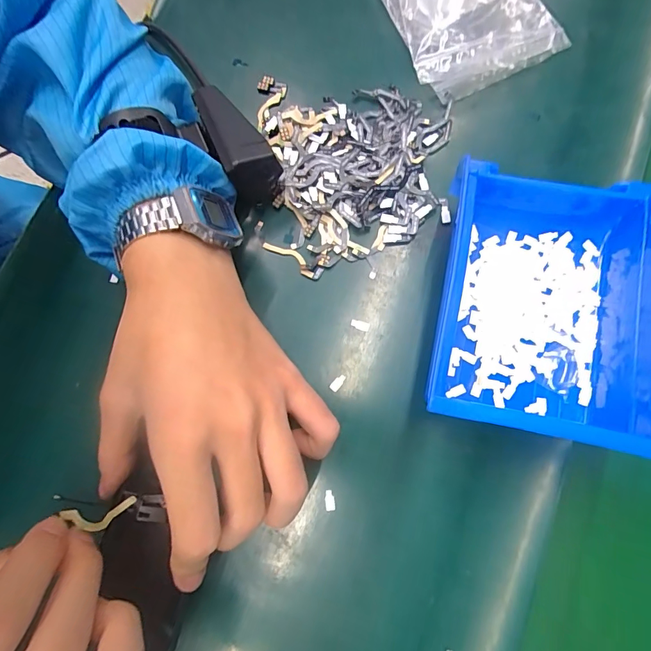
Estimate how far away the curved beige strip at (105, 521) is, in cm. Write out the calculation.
Opposite edges: (58, 517), (136, 501)
Physical span ≈ 3.7 cm
Span in pixels = √((136 - 58)² + (517 - 501)²) = 80 px
Focal length ≈ 410 px
Depth = focal length · physical span / span in pixels = 410 · 3.7 / 80 = 19.0 cm
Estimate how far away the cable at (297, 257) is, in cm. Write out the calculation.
Opposite edges: (265, 242), (320, 276)
Physical span ≈ 4.1 cm
Span in pixels = √((320 - 265)² + (276 - 242)²) = 65 px
Depth = focal length · physical span / span in pixels = 410 · 4.1 / 65 = 25.9 cm
